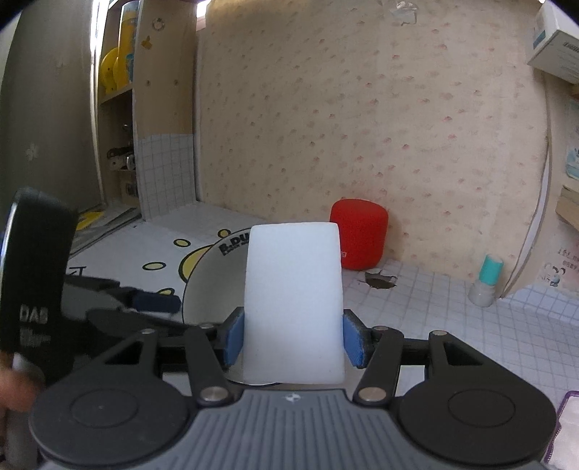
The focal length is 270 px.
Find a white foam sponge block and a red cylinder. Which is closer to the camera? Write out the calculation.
White foam sponge block: at (294, 302), depth ≈ 13.4 cm
Red cylinder: at (362, 221), depth ≈ 31.8 cm
Comparison: 13.4 < 31.8
Closer: white foam sponge block
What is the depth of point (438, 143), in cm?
28.3
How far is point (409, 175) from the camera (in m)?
0.32
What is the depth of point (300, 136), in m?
0.38
